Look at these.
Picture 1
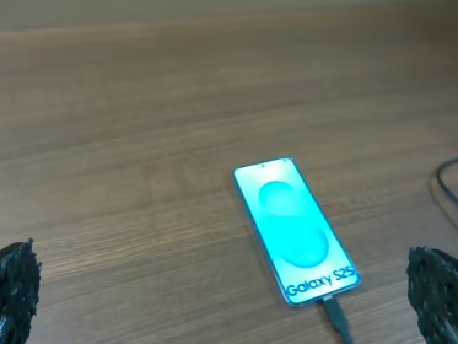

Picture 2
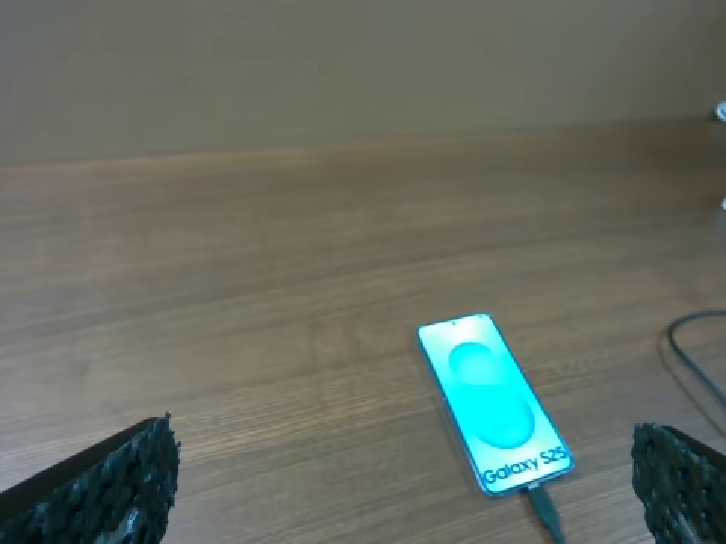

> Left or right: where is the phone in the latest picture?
right
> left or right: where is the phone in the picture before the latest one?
right
